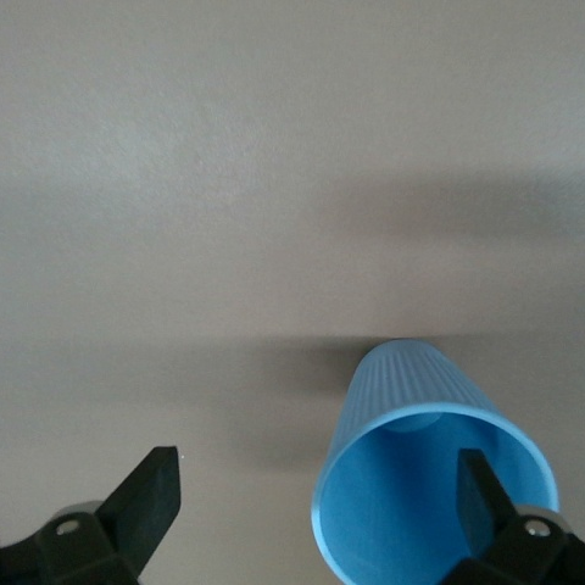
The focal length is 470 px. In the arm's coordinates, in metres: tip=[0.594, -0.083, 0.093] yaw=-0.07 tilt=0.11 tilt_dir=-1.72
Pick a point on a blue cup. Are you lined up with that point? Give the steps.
Blue cup: pixel (385, 524)
Where the gripper would land: (317, 476)
Gap right in the picture ≈ 0.026 m
Gap up in the picture ≈ -0.041 m
Picture right, in the arm's axes = (cos(yaw), sin(yaw)) = (cos(-0.07), sin(-0.07)) = (0.998, -0.070)
Picture up, in the arm's axes = (-sin(yaw), cos(yaw)) = (0.070, 0.998)
Move = gap right × picture right + gap up × picture up = 0.026 × (0.998, -0.070) + (-0.041) × (0.070, 0.998) = (0.023, -0.043) m
Target = tip + move = (0.594, -0.083) + (0.023, -0.043) = (0.617, -0.126) m
Distance to move = √(0.023² + (-0.043)²) = 0.049 m
Lined up (within 0.02 m)? 0.049 ≥ 0.02, so no
